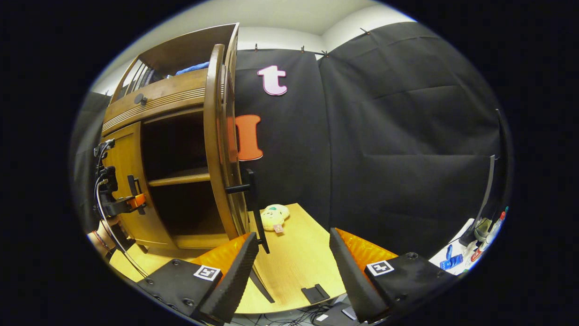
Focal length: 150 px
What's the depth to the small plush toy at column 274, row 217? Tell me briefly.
The camera is separated from the small plush toy at column 274, row 217 by 80.6 centimeters.
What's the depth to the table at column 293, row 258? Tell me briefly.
The camera is separated from the table at column 293, row 258 by 50.8 centimeters.
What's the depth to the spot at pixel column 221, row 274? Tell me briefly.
The camera is separated from the spot at pixel column 221, row 274 by 6.0 centimeters.
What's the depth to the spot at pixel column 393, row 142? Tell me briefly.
The camera is separated from the spot at pixel column 393, row 142 by 65.4 centimeters.
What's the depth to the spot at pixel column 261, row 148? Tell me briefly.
The camera is separated from the spot at pixel column 261, row 148 by 110.8 centimeters.
